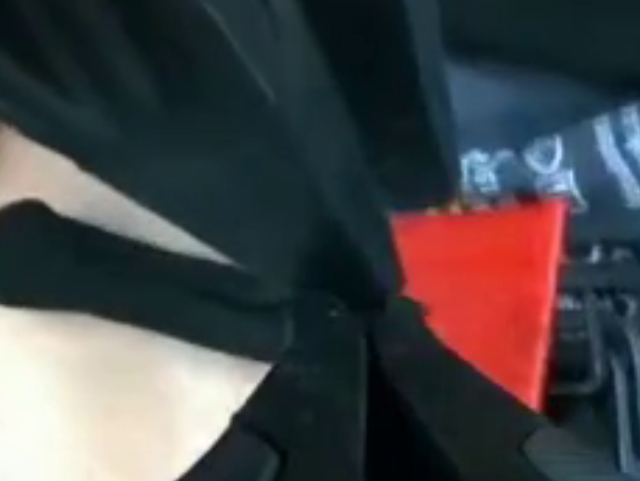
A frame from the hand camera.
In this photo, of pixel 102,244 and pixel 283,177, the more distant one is pixel 102,244.
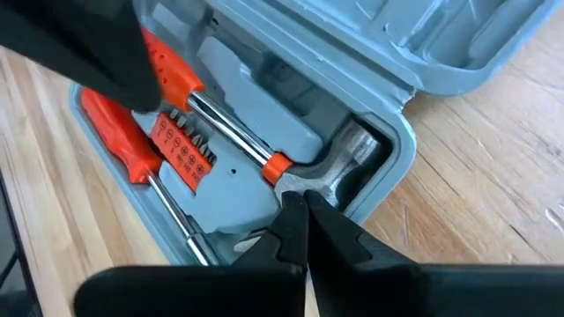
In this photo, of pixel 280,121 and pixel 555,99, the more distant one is pixel 280,121.
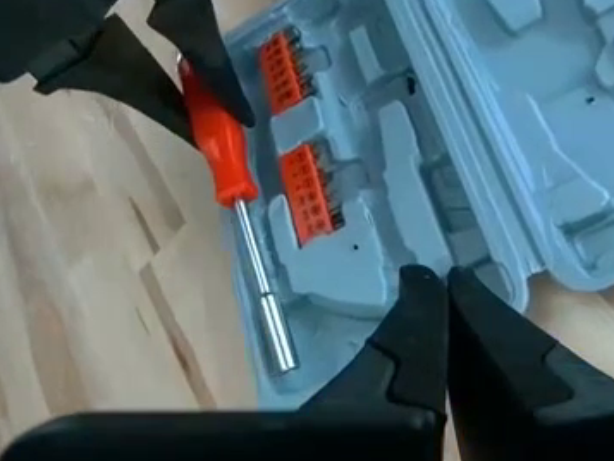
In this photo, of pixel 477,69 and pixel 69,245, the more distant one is pixel 69,245.
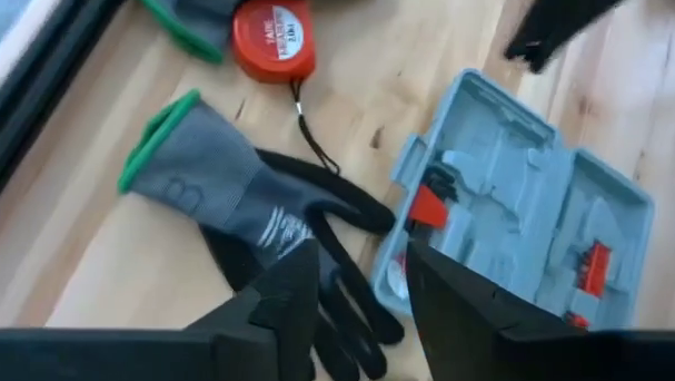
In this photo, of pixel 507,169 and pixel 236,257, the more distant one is pixel 507,169.
